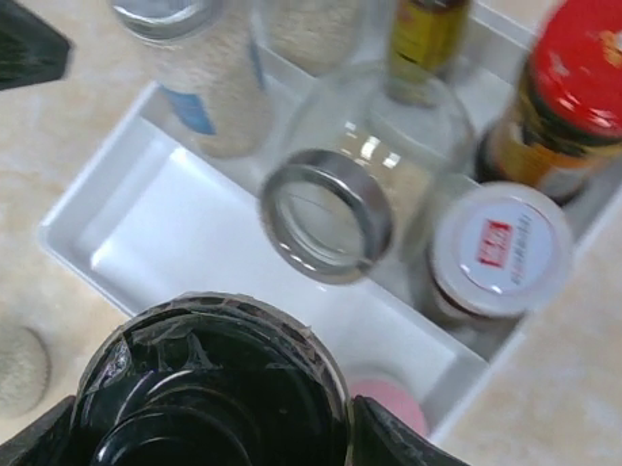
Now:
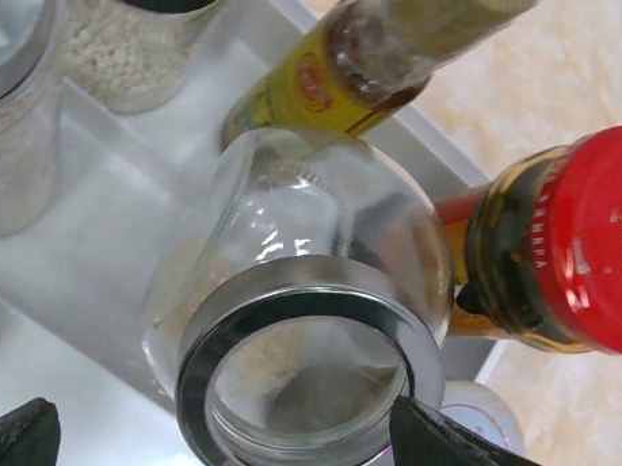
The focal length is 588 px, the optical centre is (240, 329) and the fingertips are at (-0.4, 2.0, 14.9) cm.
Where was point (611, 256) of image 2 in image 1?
[591, 65]
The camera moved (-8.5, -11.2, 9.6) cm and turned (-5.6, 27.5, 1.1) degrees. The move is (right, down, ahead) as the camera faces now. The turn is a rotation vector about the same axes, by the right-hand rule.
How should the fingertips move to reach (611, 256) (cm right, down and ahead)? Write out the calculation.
Match in image 1: (591, 65)
Lens distortion: small
With the camera's turn undone = (591, 65) rotated by (5.6, -27.5, -1.1) degrees = (277, 33)
Disparity in x = 277 - 611 = -334 px
Pixels from centre = 277 - 240 = 37 px
Depth = (focal length * move right - pixels from centre * move ahead) / disparity = (588 * (-8.5) - 37 * 9.6) / (-334) = (-4998 - 355.2) / (-334) = -5353.2 / (-334) = 16.0 cm
Right of the camera = (x - centre x) * depth / focal length = (611 - 240) * 16.0 / 588 = 10.1 cm
Down from the camera = (y - centre y) * depth / focal length = (256 - 329) * 16.0 / 588 = -2.0 cm
From the fingertips = (right, down, depth) - fingertips = (10.1, -2.0, 16.0) - (-0.4, 2.0, 14.9) = (10.5, -4.0, 1.1) cm
Is that point where the fingertips would close? no
